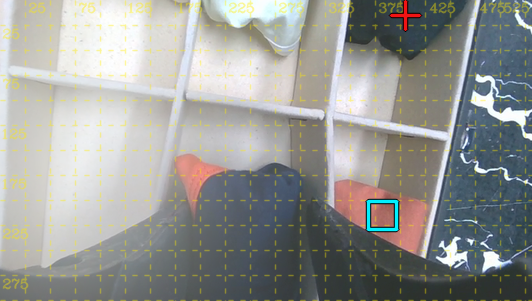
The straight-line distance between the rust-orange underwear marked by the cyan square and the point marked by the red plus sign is 8.2 cm.
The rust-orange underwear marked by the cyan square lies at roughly 14.4 cm from the camera.
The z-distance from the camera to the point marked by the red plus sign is 13.4 cm.
